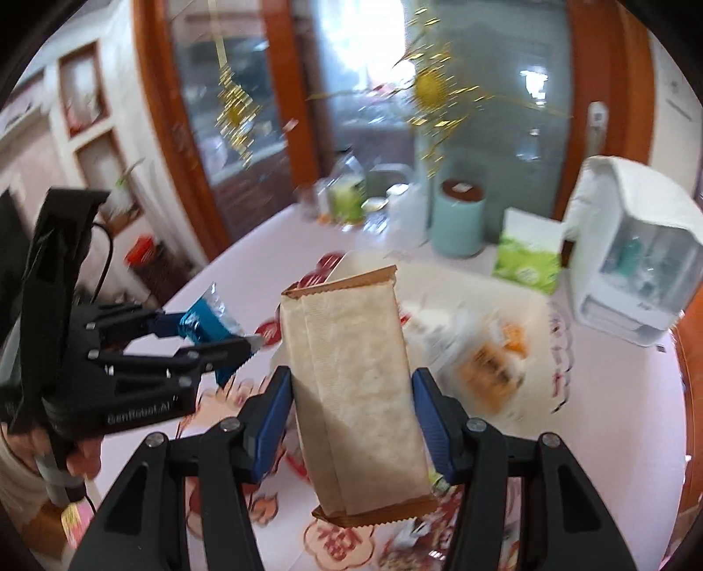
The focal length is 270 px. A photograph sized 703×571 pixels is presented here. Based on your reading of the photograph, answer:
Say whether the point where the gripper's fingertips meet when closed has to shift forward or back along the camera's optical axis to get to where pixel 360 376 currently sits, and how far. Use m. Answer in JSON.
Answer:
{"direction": "back", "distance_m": 0.021}

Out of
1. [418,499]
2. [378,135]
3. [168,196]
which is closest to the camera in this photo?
[418,499]

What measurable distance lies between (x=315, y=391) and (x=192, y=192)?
50.74 inches

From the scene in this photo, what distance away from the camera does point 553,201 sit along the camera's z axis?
0.421 meters

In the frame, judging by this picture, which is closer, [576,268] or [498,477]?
[498,477]

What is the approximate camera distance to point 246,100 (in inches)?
24.08

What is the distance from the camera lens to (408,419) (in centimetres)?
10.2

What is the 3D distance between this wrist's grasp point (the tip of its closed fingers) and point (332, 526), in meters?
0.232

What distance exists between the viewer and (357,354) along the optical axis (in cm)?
11.1

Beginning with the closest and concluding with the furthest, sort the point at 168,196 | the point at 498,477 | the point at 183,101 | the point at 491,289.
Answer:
1. the point at 498,477
2. the point at 491,289
3. the point at 183,101
4. the point at 168,196

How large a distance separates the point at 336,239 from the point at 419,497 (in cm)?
56.5

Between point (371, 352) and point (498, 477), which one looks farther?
point (371, 352)

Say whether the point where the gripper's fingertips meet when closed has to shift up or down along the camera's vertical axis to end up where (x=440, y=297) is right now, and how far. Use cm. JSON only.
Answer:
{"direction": "up", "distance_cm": 4.4}

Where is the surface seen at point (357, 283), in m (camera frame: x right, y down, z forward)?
(0.002, -0.008, 0.124)

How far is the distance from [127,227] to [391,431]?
1.731m

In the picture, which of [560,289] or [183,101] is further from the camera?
[183,101]

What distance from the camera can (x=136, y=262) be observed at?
1.036m

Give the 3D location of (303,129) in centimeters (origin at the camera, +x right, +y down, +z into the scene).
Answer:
(-12.2, -43.4, 56.6)

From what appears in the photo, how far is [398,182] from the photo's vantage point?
58.3 cm

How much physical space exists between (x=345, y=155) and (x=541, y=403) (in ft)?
1.832

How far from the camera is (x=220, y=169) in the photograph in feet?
3.992

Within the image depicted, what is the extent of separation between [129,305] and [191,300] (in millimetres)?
420

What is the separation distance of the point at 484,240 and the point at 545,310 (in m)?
0.298

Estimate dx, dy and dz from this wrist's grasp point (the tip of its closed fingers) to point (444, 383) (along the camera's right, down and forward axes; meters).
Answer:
(0.106, 0.058, 0.159)

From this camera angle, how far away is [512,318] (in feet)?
1.158

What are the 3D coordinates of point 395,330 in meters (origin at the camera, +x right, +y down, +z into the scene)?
(0.019, 0.013, 0.116)

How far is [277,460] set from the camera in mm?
281
